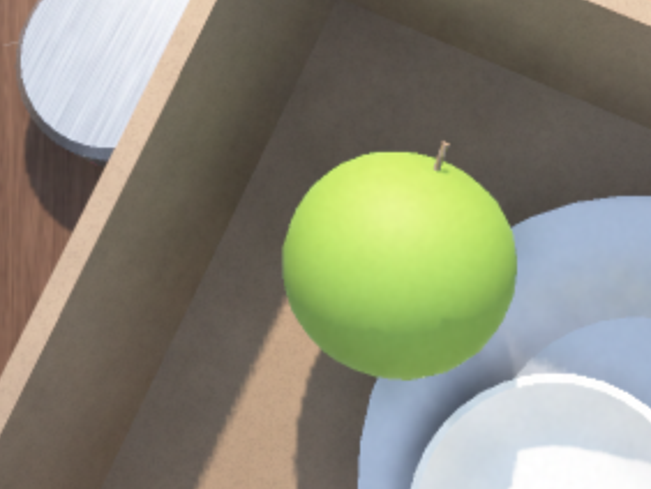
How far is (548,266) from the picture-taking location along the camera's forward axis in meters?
0.44

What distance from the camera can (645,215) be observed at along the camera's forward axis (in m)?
0.43

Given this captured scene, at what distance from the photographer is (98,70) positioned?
46.4 cm

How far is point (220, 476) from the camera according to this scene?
46.7 cm

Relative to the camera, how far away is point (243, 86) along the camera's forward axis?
425 mm

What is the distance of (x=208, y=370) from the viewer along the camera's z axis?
1.552 feet

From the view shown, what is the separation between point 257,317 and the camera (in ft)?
1.55
